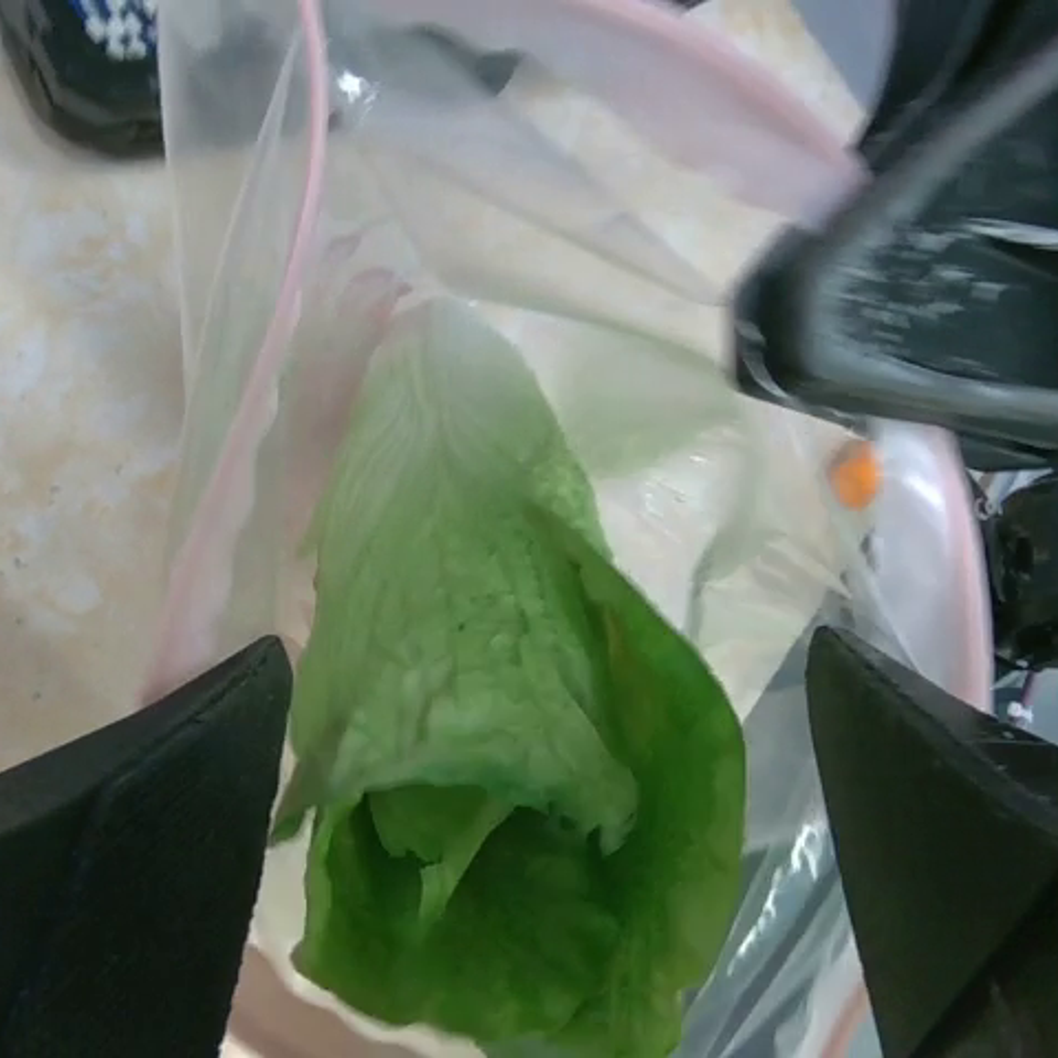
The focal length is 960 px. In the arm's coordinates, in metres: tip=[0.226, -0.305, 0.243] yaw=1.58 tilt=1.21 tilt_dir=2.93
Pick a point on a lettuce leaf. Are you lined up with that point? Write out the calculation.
Lettuce leaf: at (488, 750)
Where the gripper would land if it went straight down: (534, 658)
Offset right in the image ≈ -0.011 m
Offset up in the image ≈ -0.015 m
Image right, in the arm's axes = (cos(yaw), sin(yaw)) = (cos(1.58), sin(1.58)) = (-0.009, 1.000)
Image up, in the arm's axes = (-sin(yaw), cos(yaw)) = (-1.000, -0.009)
Move = offset right * image right + offset up * image up = -0.011 * (-0.009, 1.000) + (-0.015) * (-1.000, -0.009) = (0.015, -0.011) m
Goal = tip + move = (0.226, -0.305) + (0.015, -0.011) = (0.241, -0.316) m
Distance to move = sqrt(0.015^2 + (-0.011)^2) = 0.019 m
Lined up (within 0.02 m)? 0.019 < 0.02, so yes
